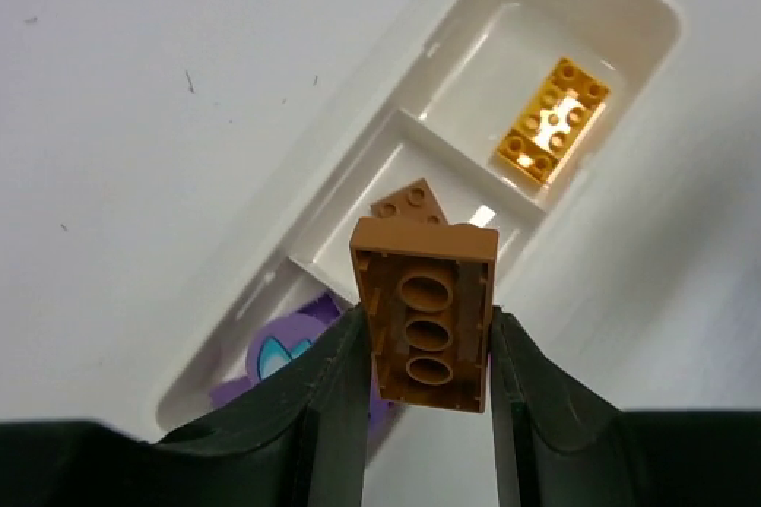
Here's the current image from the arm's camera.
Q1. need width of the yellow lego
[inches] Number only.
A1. 1.2

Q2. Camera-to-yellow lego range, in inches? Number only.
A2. 11.4

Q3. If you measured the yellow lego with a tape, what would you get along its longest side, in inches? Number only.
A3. 2.4

